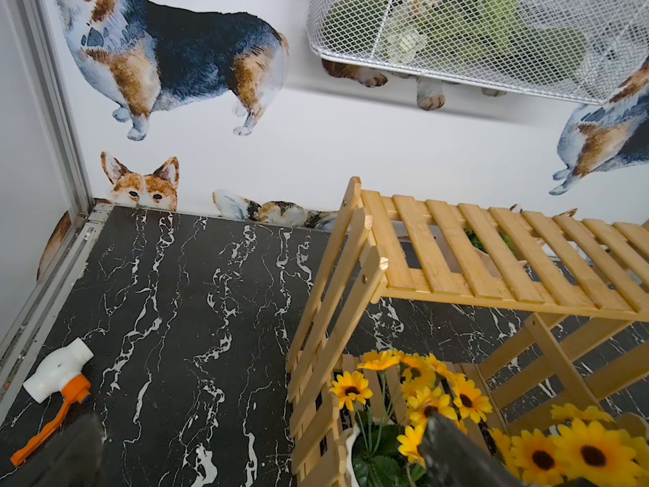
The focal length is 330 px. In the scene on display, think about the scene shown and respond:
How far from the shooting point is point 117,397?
1.184 feet

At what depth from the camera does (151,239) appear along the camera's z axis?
544mm

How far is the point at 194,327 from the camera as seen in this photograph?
0.454 m

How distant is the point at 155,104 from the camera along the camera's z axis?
495 millimetres

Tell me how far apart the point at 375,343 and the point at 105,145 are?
55.7 cm

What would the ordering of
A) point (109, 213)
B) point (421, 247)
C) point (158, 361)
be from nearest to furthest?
1. point (421, 247)
2. point (158, 361)
3. point (109, 213)

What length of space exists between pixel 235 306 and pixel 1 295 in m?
0.331

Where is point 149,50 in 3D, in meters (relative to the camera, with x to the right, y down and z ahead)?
(-0.260, -0.269, 0.448)

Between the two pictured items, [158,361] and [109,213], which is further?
[109,213]

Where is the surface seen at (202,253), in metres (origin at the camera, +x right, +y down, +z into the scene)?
(-0.221, 0.017, 0.555)

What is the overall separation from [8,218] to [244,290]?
35.4cm

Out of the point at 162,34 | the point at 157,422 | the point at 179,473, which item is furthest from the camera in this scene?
the point at 162,34

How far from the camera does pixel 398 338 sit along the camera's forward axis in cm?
55.3

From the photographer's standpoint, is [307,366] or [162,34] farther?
[162,34]

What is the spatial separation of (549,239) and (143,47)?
540mm

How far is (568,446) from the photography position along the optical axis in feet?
0.805

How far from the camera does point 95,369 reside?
0.371 metres

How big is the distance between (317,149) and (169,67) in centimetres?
27.4

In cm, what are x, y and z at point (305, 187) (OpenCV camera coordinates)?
(-4.3, -10.2, 64.8)

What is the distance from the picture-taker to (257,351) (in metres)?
0.463

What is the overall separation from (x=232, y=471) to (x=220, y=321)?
18.7 centimetres

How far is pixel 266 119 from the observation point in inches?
21.63

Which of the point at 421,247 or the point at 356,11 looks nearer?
the point at 421,247
